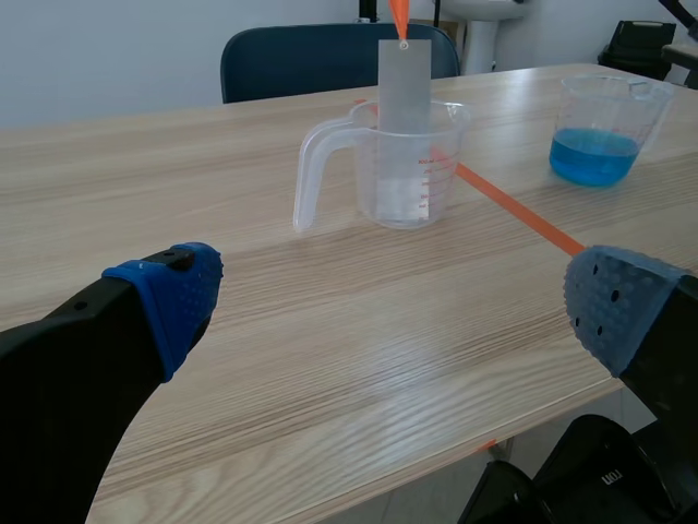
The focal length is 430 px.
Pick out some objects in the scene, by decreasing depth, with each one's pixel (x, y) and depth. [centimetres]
1. dark blue chair: [268, 62]; 74.8 cm
2. cup with blue liquid: [604, 121]; 38.8 cm
3. clear plastic measuring cup: [404, 181]; 32.0 cm

